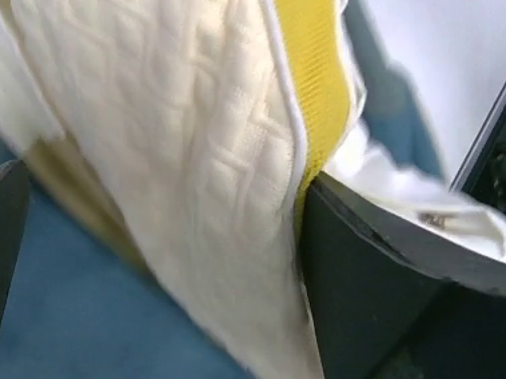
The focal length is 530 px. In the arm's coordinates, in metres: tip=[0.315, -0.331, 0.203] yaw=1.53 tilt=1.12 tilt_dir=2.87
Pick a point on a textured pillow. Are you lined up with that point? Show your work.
Textured pillow: pixel (144, 27)
Where the gripper would land, going straight down: (162, 173)
Error right in the image ~ -0.014 m
Error up in the image ~ 0.033 m
Image right, in the arm's axes = (cos(yaw), sin(yaw)) = (cos(1.53), sin(1.53)) = (0.041, 0.999)
Image up, in the arm's axes = (-sin(yaw), cos(yaw)) = (-0.999, 0.041)
Move = error right * image right + error up * image up = -0.014 * (0.041, 0.999) + 0.033 * (-0.999, 0.041) = (-0.034, -0.013) m
Target = tip + move = (0.315, -0.331) + (-0.034, -0.013) = (0.281, -0.344) m
Distance to move = sqrt((-0.034)**2 + (-0.013)**2) = 0.036 m
Lined up (within 0.02 m)? 0.036 >= 0.02, so no
